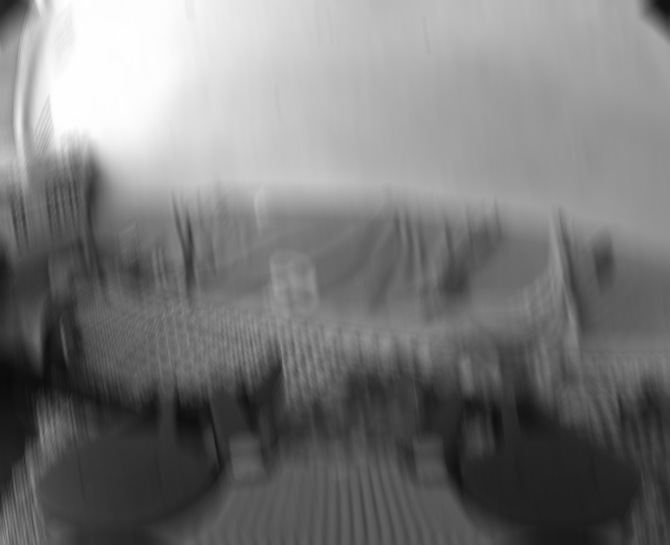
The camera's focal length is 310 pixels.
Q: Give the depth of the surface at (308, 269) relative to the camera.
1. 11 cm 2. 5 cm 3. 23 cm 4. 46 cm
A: 4
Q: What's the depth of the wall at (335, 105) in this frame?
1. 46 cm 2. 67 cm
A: 1
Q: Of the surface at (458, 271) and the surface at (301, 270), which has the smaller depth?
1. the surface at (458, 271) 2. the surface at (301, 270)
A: 1
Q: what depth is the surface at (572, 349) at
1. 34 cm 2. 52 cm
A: 1
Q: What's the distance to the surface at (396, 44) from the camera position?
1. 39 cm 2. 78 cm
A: 1
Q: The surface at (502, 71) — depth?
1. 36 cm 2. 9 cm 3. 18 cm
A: 1
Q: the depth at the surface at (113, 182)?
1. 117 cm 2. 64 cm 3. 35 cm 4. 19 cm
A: 2
